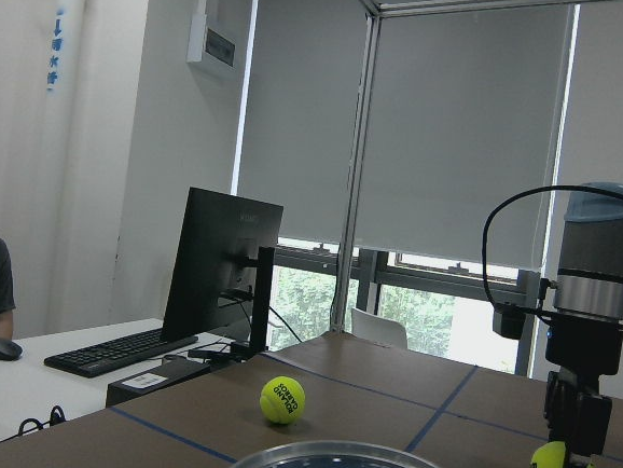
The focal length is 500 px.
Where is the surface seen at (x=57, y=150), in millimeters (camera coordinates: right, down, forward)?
(-1211, -399, 2368)

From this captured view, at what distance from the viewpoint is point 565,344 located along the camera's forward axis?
540mm

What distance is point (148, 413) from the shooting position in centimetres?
73.2

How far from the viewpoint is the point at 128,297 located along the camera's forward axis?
7.836ft

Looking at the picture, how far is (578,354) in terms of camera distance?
53.1 cm

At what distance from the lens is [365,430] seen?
774 millimetres

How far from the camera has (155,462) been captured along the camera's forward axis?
59.8 cm

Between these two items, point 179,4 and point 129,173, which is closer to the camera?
point 129,173

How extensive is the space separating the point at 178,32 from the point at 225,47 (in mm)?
333

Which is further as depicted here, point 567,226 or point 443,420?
point 443,420

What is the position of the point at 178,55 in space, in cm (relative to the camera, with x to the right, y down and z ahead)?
(-67.4, -90.4, 251.8)

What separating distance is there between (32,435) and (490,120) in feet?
7.833

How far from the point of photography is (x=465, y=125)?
8.330ft

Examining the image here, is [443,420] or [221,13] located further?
[221,13]

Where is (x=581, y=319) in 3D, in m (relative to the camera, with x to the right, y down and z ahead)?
(0.284, 0.090, 0.531)

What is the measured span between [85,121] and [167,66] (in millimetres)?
478

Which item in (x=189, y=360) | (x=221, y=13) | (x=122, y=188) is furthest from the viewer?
(x=221, y=13)

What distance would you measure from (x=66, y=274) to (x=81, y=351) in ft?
4.341

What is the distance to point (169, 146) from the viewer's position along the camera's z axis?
8.288 feet

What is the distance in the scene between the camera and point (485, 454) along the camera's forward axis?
742 millimetres

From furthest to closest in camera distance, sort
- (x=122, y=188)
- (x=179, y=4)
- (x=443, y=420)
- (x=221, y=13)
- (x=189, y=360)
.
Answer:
(x=221, y=13), (x=179, y=4), (x=122, y=188), (x=189, y=360), (x=443, y=420)

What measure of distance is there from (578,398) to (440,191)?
2145 mm

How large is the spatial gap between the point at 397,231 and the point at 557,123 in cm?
92.0
